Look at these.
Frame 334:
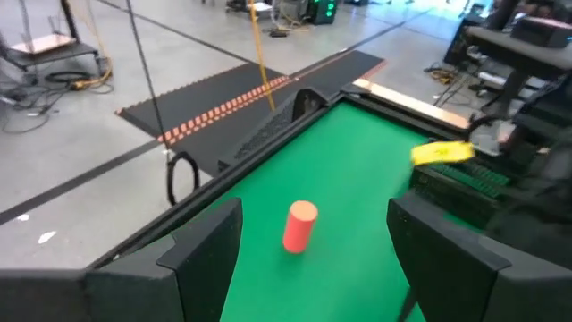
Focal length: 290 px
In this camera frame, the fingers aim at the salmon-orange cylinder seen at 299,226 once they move down.
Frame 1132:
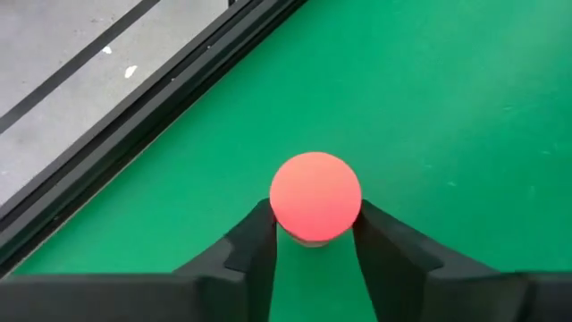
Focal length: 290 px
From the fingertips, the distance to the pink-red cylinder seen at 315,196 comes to 20 millimetres.
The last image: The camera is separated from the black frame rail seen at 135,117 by 157 millimetres.
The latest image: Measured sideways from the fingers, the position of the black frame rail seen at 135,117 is 94 millimetres left.
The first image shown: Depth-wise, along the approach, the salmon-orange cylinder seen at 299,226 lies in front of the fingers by 178 millimetres.
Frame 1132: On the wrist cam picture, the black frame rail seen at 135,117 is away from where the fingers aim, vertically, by 25 millimetres up.
